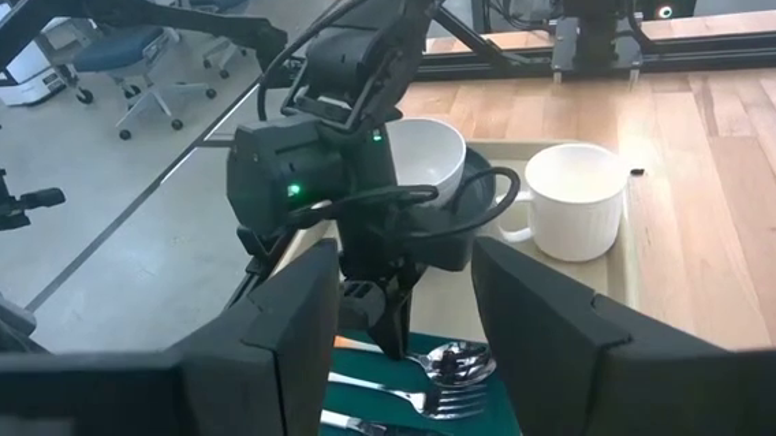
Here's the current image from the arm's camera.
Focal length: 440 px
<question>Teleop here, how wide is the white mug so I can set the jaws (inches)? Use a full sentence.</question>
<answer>A gripper closing on the white mug needs an opening of about 3.6 in.</answer>
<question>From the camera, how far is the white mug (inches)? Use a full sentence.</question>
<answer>Looking through the camera, the white mug is about 16.8 in away.</answer>
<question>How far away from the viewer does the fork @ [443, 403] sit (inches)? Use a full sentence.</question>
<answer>Relative to the camera, the fork @ [443, 403] sits at a depth of 13.8 in.</answer>
